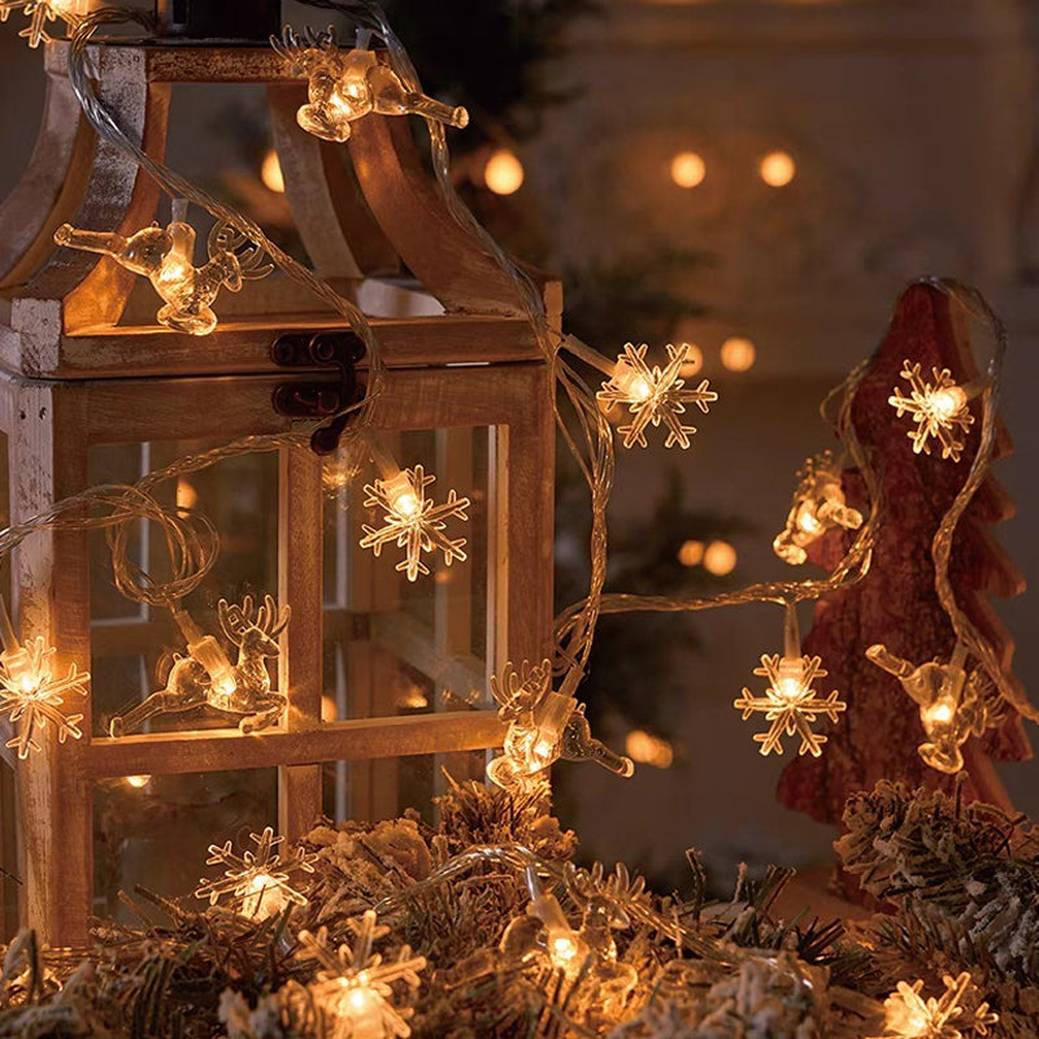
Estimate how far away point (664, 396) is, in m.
1.595
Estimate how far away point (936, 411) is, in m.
1.698
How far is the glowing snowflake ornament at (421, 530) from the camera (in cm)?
158.6
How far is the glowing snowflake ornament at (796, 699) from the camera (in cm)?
168.0
